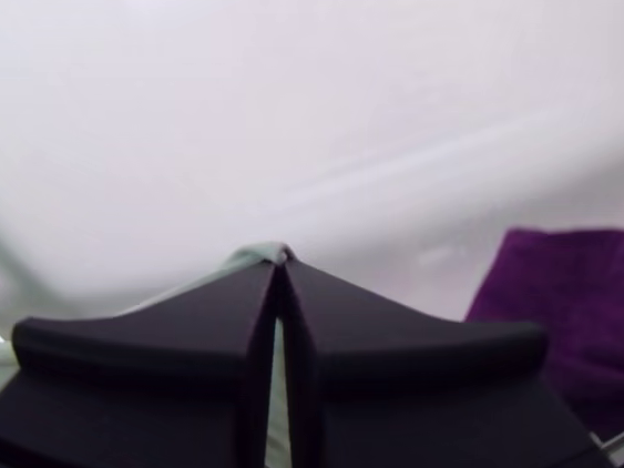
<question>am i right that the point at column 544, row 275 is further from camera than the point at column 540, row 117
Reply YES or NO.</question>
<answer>NO</answer>
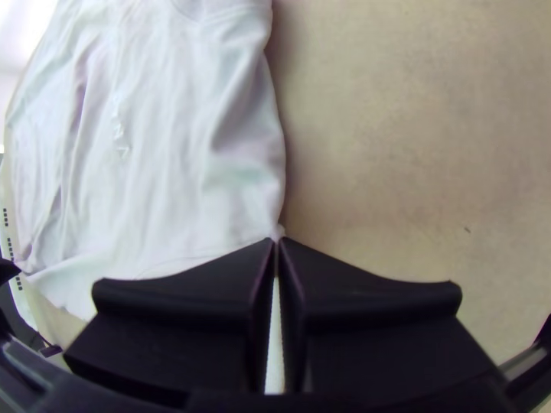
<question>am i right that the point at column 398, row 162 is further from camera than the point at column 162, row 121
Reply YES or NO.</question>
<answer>NO</answer>
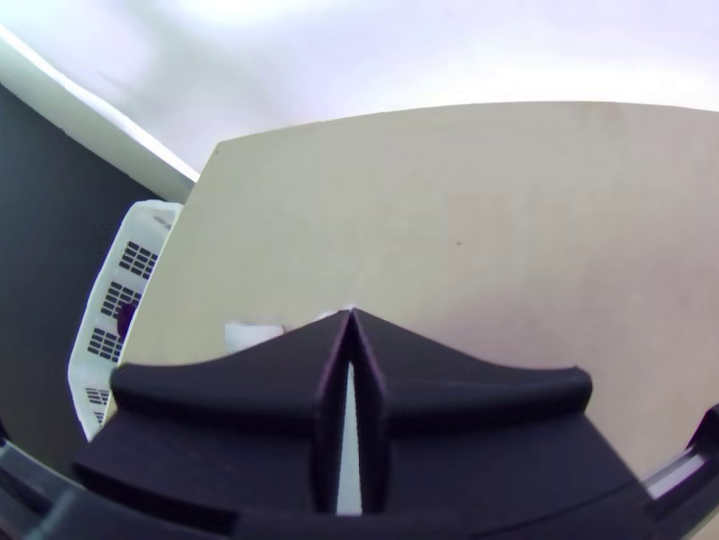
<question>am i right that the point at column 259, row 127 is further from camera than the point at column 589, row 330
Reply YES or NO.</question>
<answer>YES</answer>
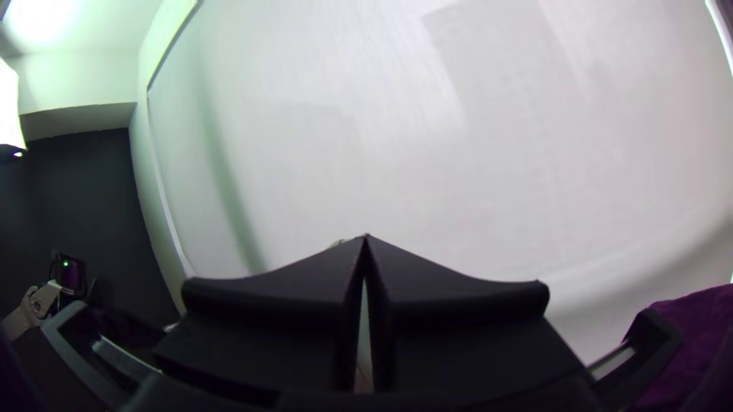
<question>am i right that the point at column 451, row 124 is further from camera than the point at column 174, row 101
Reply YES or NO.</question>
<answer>NO</answer>
